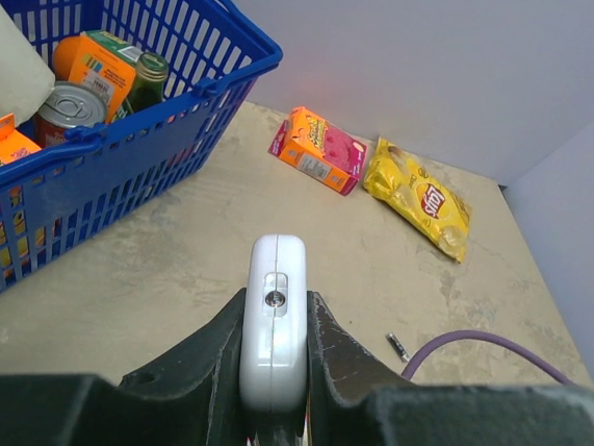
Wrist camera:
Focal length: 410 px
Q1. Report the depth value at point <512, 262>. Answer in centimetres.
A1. 79.8 cm

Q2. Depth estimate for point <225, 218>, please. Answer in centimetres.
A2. 54.8 cm

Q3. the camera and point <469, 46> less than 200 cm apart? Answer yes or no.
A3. Yes

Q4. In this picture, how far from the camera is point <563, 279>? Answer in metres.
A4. 0.821 m

